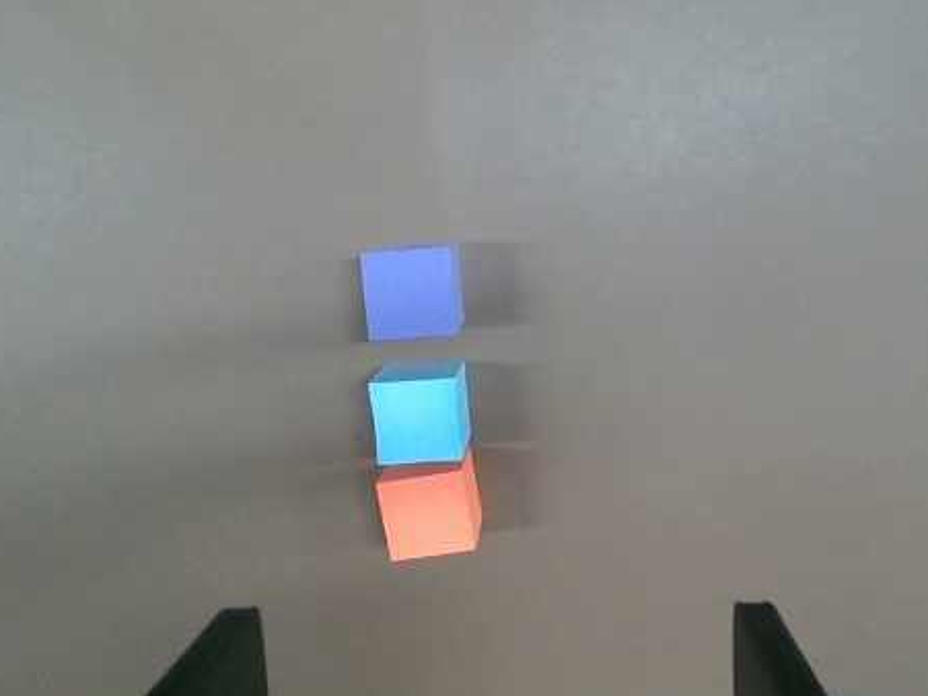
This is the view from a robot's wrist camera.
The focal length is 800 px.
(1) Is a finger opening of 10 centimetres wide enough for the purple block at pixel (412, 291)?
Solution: Yes.
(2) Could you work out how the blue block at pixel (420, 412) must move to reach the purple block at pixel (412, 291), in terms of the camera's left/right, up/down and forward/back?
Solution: 0.3 centimetres to the left, 8.3 centimetres up, 1.5 centimetres back.
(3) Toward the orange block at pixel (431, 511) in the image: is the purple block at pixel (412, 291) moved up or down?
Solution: Down.
